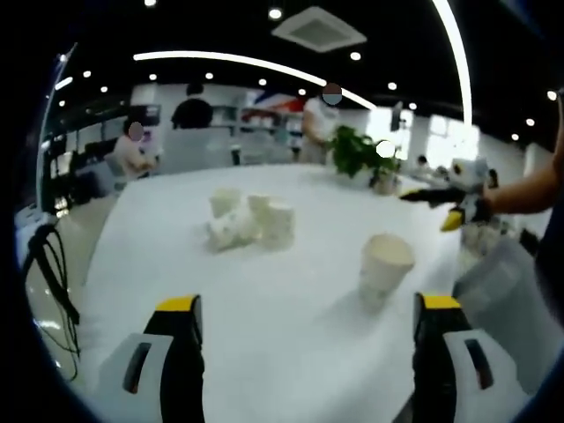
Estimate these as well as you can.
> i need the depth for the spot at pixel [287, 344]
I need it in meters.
0.180 meters
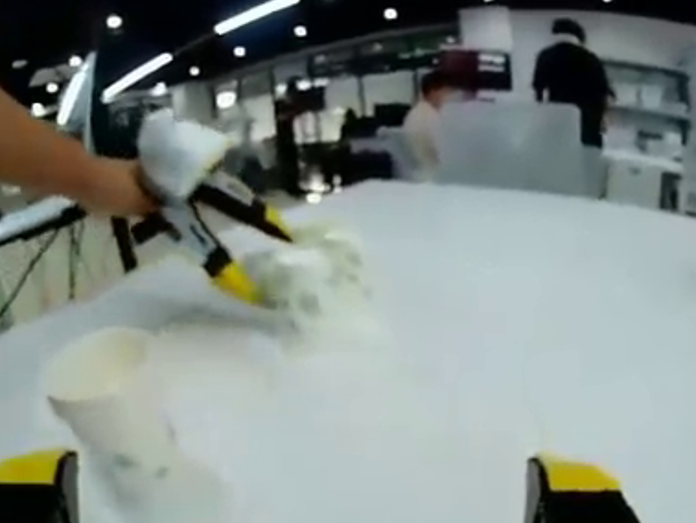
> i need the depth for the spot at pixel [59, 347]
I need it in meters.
0.377 meters
